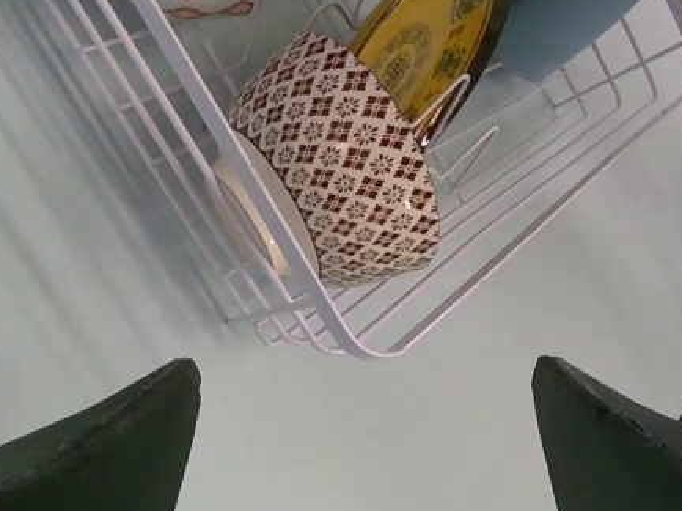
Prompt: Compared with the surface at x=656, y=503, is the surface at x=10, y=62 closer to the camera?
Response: No.

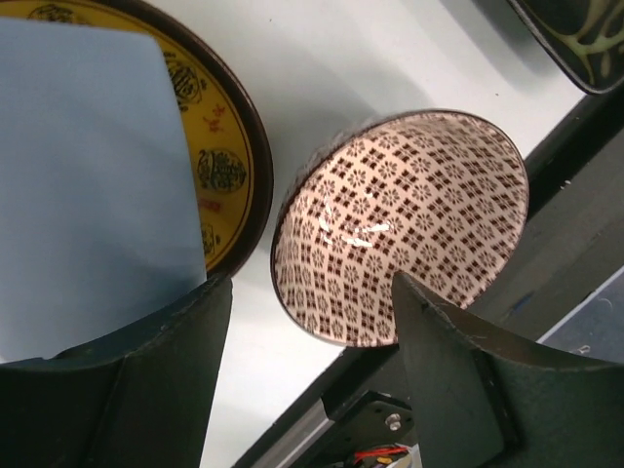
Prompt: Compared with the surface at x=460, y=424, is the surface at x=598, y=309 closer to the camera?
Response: No.

